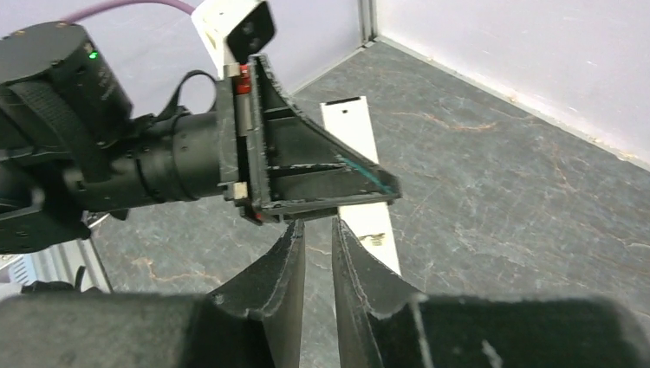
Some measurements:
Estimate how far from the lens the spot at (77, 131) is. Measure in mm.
I'd estimate 199 mm.

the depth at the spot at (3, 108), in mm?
I'd say 187 mm.

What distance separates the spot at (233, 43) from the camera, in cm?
About 25.3 cm from the camera.

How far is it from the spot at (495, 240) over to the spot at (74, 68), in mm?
Straight line: 503 mm.

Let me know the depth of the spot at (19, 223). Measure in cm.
Maybe 22.5 cm.

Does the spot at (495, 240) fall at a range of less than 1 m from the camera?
yes

